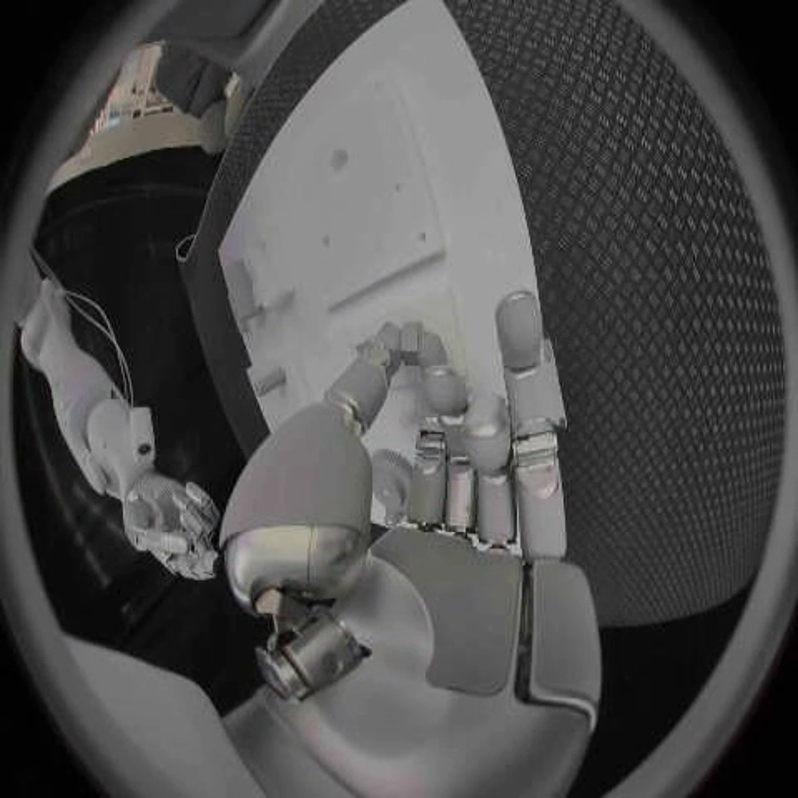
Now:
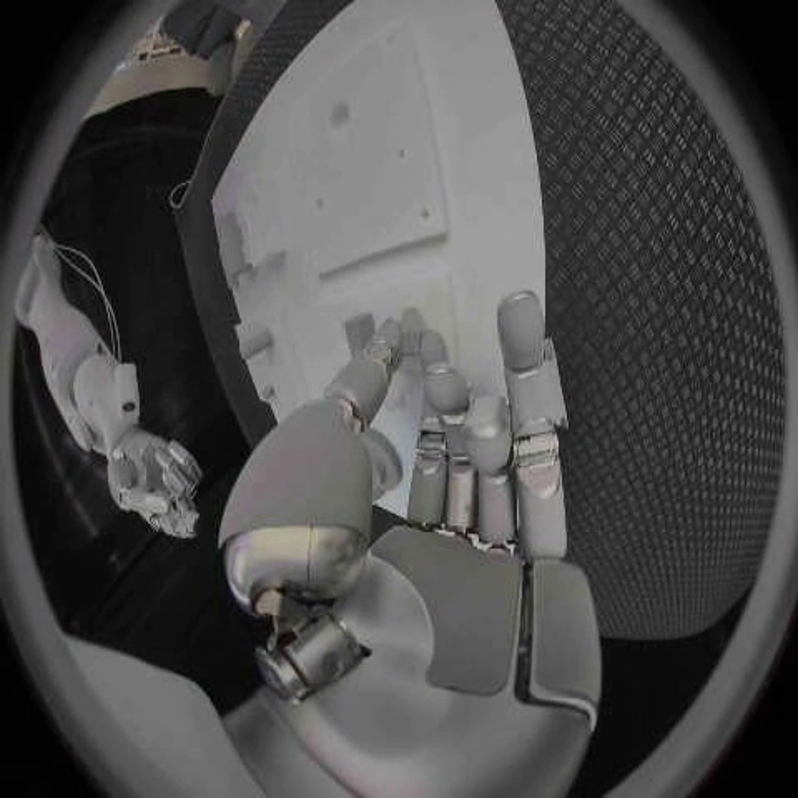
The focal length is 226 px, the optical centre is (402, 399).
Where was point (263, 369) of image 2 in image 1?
[276, 405]
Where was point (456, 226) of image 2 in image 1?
[451, 244]
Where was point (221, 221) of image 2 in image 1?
[229, 269]
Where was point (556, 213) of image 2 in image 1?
[538, 217]
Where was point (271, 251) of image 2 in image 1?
[281, 292]
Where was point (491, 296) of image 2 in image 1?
[488, 303]
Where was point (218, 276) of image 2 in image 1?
[228, 322]
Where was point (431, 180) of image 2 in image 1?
[424, 206]
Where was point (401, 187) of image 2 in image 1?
[398, 216]
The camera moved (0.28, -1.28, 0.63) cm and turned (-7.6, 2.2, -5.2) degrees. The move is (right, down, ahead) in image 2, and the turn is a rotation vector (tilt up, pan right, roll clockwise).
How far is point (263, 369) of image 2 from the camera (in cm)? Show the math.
Match in image 1: (276, 405)
Lens distortion: too large to triangulate
Depth ≈ 27.4 cm
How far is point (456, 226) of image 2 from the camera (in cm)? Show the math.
Match in image 1: (451, 244)
Lens distortion: too large to triangulate
Depth ≈ 11.1 cm
